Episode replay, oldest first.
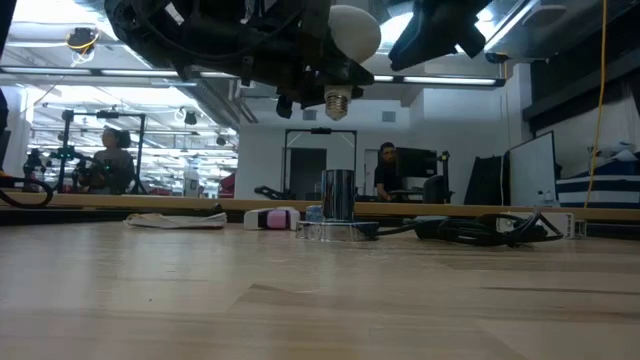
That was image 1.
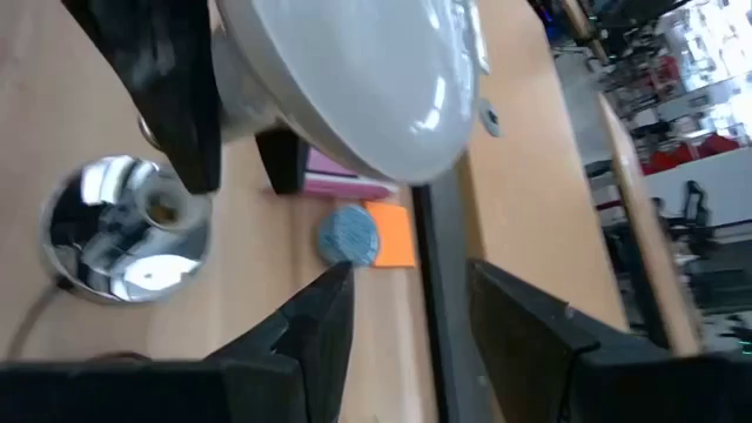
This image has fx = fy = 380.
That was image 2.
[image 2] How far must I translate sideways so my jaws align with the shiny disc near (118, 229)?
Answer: 18.8 centimeters left
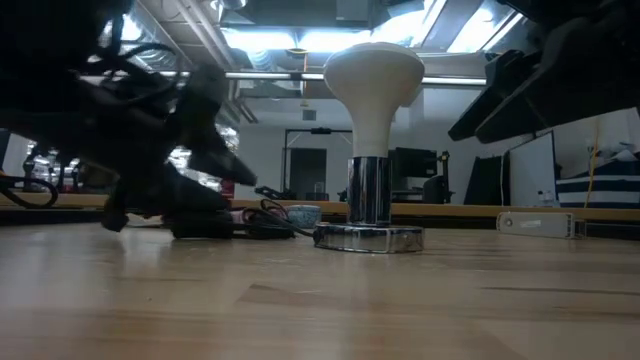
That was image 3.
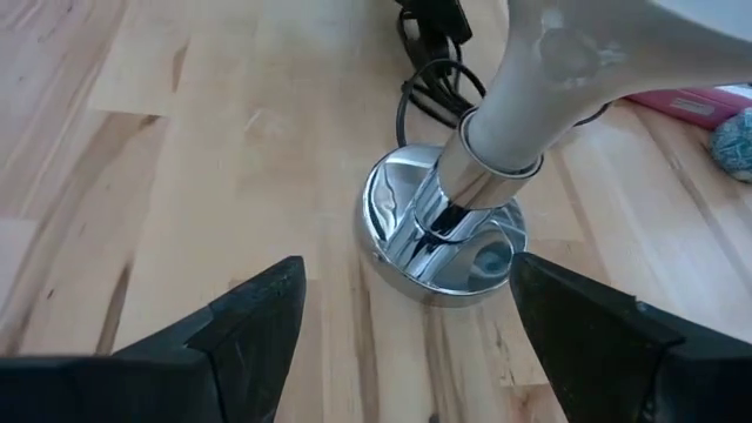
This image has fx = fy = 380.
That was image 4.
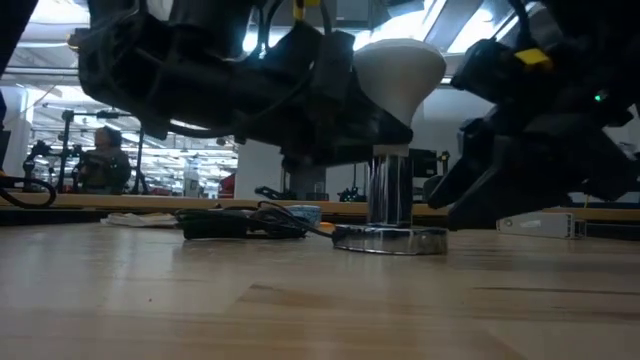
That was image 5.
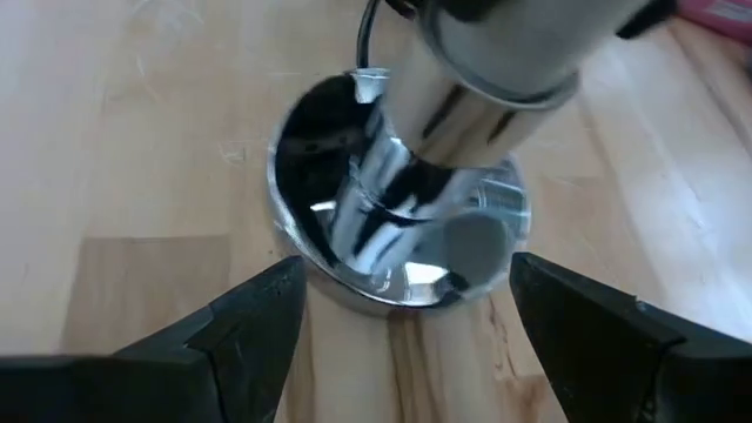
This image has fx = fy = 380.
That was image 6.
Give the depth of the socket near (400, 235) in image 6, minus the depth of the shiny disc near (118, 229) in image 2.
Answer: -13.3 centimeters
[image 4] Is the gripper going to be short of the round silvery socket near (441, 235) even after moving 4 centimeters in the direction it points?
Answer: yes
